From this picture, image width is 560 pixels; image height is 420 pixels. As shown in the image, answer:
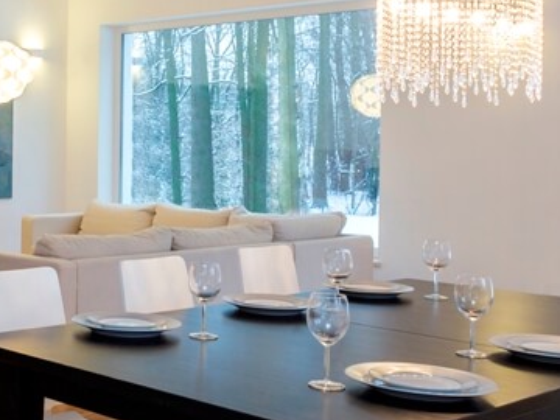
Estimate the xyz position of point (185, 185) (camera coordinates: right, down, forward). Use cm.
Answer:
(-80, -20, 929)

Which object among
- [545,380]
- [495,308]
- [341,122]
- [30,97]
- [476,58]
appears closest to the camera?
[545,380]

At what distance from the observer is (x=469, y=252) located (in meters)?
6.95

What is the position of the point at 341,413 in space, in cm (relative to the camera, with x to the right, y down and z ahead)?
(11, 37, 197)

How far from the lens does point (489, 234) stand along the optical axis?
6.88 meters

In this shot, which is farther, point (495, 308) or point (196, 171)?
point (196, 171)

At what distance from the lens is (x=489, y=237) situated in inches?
271

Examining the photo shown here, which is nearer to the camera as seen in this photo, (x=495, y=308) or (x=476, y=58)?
(x=495, y=308)

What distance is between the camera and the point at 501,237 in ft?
22.3

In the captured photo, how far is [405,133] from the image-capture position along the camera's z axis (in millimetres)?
7312

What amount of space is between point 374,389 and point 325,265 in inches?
42.6

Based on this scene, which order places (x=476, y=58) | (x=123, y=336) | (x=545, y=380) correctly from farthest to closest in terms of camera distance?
(x=476, y=58)
(x=123, y=336)
(x=545, y=380)

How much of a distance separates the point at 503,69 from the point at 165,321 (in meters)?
2.27

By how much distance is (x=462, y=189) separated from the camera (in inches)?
276

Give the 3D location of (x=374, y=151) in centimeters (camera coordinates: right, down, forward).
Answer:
(67, -41, 782)

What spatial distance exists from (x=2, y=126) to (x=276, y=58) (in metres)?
2.57

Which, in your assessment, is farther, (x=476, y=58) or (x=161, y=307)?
(x=476, y=58)

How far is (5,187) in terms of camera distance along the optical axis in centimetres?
951

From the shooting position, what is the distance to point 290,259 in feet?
13.9

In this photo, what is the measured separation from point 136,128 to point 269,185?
1.77 meters

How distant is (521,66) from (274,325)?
2068 mm

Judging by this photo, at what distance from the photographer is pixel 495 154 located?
269 inches

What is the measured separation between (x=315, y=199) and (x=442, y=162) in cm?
143
